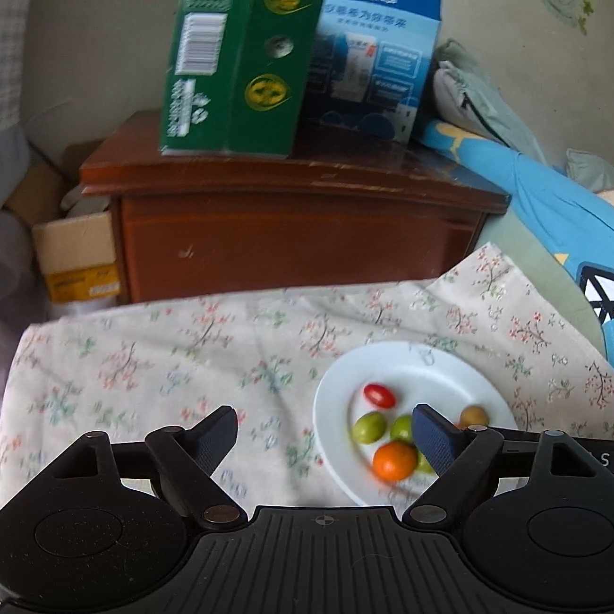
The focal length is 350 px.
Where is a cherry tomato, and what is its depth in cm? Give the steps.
Position in the image: (378, 395)
Edges: (365, 386), (394, 406)
Apparent size = √((394 − 365)² + (406 − 386)²) = 35 px
Physical size ≈ 3.2 cm
Distance from the camera = focal length × physical size / apparent size = 350 × 3.2 / 35 = 32.0 cm
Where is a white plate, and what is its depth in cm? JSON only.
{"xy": [420, 374], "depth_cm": 35.2}
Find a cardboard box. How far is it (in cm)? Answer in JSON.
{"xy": [239, 58], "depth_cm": 20.8}
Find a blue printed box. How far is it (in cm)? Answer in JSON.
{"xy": [373, 47], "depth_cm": 41.1}
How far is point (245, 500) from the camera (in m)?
0.227
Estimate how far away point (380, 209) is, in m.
0.365
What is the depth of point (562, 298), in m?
0.353
